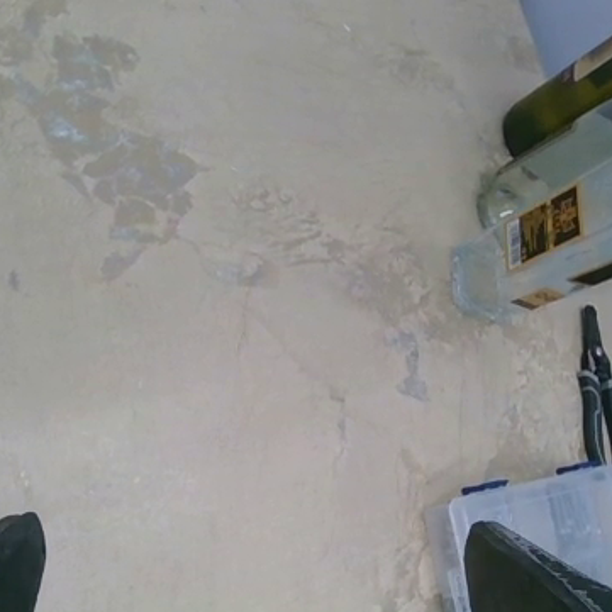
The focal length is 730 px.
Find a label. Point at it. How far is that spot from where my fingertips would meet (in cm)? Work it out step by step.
Where the fingertips would meet: pixel (252, 531), depth ≈ 14.8 cm
Label: pixel (546, 228), depth ≈ 54.9 cm
Forward = object depth - fingertip depth = 54.9 - 14.8 = 40.1 cm
Right of the fingertips ≈ 20.1 cm
Down from the fingertips ≈ -16.1 cm
Total distance = sqrt(forward^2 + right^2 + down^2) = sqrt(40.1^2 + 20.1^2 + (-16.1)^2) = 47.7 cm
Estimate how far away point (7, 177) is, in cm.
42.3
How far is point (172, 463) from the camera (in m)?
0.440
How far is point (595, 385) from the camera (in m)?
0.699
